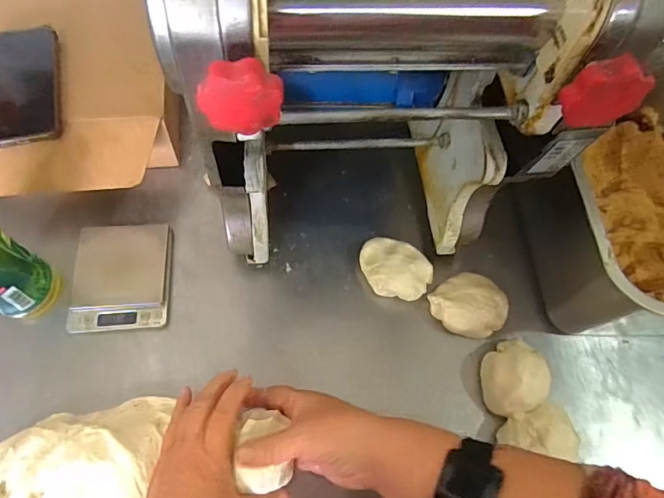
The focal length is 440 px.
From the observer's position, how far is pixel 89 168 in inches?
19.21

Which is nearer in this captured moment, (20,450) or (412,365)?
(20,450)

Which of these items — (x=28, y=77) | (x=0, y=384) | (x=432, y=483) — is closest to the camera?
(x=432, y=483)

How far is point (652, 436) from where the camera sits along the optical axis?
0.48 m

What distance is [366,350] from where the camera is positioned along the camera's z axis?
0.50 meters

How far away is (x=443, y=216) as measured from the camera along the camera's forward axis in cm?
50.5

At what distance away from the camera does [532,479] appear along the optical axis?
28.8cm

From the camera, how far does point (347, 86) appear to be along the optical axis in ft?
1.53

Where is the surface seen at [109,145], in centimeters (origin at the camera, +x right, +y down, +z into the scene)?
(-25.1, -11.7, 49.2)

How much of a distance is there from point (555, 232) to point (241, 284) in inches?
14.13

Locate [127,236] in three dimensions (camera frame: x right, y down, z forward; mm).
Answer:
(-236, -15, 505)

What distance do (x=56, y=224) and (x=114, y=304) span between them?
139 mm

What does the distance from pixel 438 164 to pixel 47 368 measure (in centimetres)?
47.6

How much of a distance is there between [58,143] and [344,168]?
1.111 feet

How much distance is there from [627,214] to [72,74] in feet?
2.19

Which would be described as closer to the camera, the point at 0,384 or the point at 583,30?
the point at 583,30

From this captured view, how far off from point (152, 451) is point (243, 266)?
21.7 cm

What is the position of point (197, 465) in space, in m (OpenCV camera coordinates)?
(-0.103, 0.166, 0.336)

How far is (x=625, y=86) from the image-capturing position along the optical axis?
0.25m

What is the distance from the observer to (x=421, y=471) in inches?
12.04

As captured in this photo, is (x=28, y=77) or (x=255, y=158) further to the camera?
(x=28, y=77)

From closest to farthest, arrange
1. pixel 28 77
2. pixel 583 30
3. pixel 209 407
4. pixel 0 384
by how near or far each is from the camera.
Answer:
1. pixel 583 30
2. pixel 209 407
3. pixel 0 384
4. pixel 28 77

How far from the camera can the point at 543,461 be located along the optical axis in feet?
0.98
